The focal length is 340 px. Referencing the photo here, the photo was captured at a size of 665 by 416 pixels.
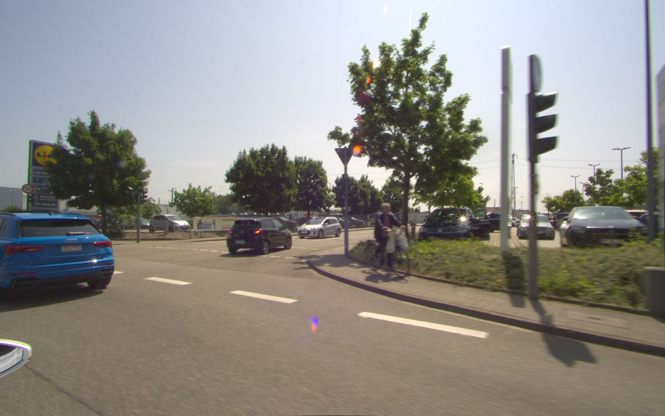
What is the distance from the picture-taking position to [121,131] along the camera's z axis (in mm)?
24507

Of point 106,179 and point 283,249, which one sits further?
point 106,179

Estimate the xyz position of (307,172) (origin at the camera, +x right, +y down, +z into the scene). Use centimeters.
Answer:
(-289, -446, 3809)

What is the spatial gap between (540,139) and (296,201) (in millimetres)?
33377

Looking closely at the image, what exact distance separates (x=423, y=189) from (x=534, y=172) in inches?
417

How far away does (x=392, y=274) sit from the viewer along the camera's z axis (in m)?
8.26

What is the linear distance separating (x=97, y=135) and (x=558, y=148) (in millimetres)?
28339

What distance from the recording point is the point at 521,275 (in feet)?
21.4

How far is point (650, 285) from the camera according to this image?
5080 millimetres

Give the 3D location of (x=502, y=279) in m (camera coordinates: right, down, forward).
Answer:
(3.27, 1.21, 6.53)

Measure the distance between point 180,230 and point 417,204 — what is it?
18766 millimetres

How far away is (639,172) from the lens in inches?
986

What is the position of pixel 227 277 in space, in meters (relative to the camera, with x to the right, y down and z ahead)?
(-2.61, 1.51, 8.42)

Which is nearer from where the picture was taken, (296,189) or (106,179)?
(106,179)

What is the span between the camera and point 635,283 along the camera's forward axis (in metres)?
5.54

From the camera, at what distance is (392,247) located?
7880 mm

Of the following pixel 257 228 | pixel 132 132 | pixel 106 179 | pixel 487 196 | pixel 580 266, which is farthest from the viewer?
pixel 487 196

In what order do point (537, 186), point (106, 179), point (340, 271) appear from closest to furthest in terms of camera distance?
point (537, 186), point (340, 271), point (106, 179)

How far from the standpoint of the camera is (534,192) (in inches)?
228

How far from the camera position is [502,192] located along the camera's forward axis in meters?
8.37

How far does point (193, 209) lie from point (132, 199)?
23.3 m

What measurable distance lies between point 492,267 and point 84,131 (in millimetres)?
26950
